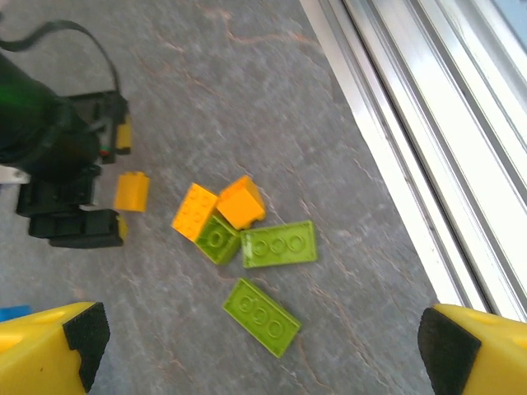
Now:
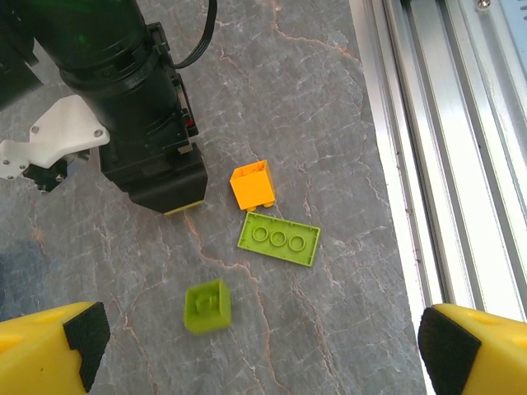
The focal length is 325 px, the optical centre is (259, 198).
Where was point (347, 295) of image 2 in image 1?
[363, 282]
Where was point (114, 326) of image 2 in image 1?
[161, 361]
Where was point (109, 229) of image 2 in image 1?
[135, 273]
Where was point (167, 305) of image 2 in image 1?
[202, 332]
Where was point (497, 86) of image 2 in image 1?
[466, 23]
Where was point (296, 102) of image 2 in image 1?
[268, 104]
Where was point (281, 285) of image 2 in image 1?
[299, 289]
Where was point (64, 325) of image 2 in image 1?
on the gripper
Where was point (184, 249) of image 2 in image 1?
[203, 276]
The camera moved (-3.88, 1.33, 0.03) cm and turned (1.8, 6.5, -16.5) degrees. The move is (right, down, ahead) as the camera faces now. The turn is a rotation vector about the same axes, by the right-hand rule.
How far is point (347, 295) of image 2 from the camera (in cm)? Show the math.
In image 1: (363, 282)
Lens distortion: small
With the camera's turn undone = (363, 282) rotated by (-1.8, -6.5, 16.5) degrees = (296, 311)
Shift in x = 296 - 347 = -51 px
Pixels from centre = 296 - 259 = 37 px
Depth = (focal length * move right - pixels from centre * move ahead) / shift = (325 * (-3.88) - 37 * 0.03) / (-51) = (-1261 - 1.11) / (-51) = -1262.11 / (-51) = 24.7 cm
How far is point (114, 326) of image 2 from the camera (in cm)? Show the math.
In image 1: (161, 361)
Lens distortion: small
With the camera's turn undone = (161, 361) rotated by (-1.8, -6.5, 16.5) degrees = (70, 340)
Shift in x = 70 - 114 = -44 px
Pixels from centre = 70 - 259 = -189 px
Depth = (focal length * move right - pixels from centre * move ahead) / shift = (325 * (-3.88) - (-189) * 0.03) / (-44) = (-1261 - (-5.67)) / (-44) = -1255.33 / (-44) = 28.5 cm
